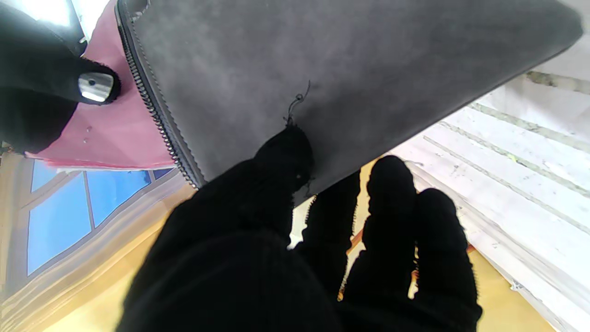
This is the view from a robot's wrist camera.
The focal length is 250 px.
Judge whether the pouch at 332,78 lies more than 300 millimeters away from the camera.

No

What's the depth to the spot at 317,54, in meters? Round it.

0.14 meters

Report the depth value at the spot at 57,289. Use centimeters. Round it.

61 centimeters

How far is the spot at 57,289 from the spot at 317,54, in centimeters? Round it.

83 centimeters

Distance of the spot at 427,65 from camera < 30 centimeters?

Yes

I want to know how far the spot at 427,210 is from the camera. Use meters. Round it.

0.11 meters

